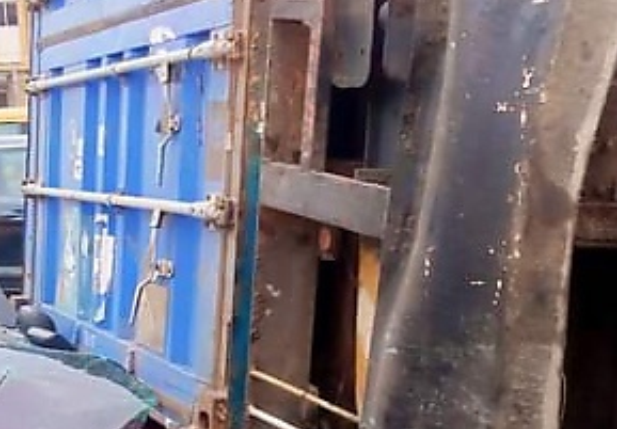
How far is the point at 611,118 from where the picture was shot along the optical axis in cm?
263

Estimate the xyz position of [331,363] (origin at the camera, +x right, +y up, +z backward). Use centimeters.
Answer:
(7, -42, -341)

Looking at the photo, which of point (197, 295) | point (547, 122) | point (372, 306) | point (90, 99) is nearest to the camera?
point (547, 122)

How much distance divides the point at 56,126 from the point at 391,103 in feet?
9.11

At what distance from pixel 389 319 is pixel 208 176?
1224mm

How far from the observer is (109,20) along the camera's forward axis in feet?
15.1

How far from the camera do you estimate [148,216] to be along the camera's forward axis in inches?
164

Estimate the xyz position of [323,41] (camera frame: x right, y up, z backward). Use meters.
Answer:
(0.04, 0.43, -3.08)

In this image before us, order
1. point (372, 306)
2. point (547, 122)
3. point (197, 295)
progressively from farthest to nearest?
point (197, 295) → point (372, 306) → point (547, 122)

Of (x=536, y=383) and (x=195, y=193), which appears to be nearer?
(x=536, y=383)

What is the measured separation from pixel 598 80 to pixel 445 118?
0.97 feet

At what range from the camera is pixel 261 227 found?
128 inches

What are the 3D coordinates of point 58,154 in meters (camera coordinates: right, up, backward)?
(-1.12, 0.27, -5.44)

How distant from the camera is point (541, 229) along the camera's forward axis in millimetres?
2300

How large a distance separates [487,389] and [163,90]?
78.4 inches

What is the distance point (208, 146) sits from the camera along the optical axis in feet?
11.8

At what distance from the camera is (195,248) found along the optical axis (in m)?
3.69

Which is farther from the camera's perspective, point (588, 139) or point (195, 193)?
point (195, 193)

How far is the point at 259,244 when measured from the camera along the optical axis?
325 cm

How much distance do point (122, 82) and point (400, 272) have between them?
225 cm

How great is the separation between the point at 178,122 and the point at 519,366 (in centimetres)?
183

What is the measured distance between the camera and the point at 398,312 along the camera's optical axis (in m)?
2.50

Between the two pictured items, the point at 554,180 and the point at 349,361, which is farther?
the point at 349,361
